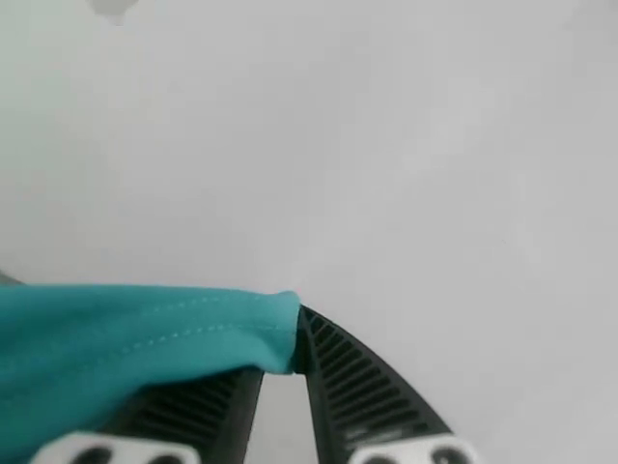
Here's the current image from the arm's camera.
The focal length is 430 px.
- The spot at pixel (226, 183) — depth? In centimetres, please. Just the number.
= 56.4
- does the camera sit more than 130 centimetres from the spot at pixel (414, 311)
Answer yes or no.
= no
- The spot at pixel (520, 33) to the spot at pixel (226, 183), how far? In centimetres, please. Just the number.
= 39.1
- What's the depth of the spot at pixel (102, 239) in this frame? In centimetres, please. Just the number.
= 58.5
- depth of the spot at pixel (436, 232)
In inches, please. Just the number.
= 21.9
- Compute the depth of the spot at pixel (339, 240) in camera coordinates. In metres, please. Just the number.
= 0.569
